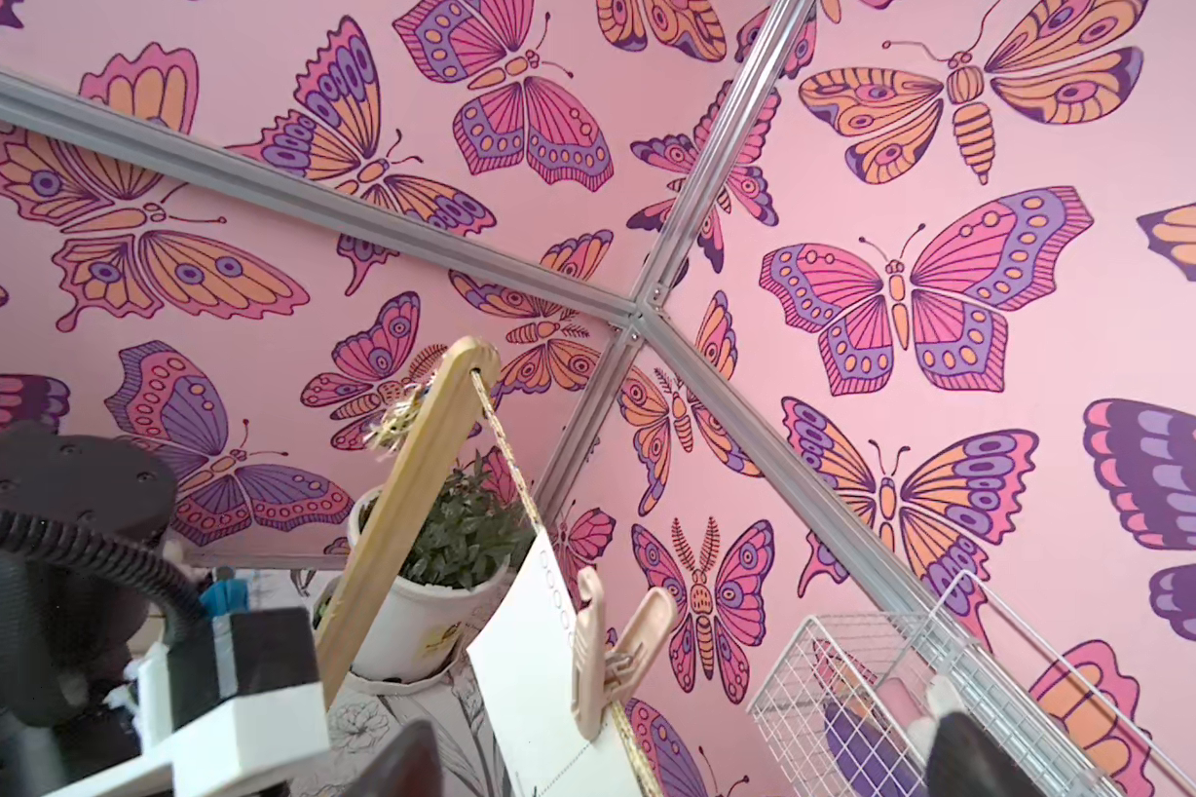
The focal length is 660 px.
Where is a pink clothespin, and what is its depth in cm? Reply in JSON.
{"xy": [609, 669], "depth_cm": 21.7}
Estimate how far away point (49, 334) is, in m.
0.592
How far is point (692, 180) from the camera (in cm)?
83.0
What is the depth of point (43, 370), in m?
0.604
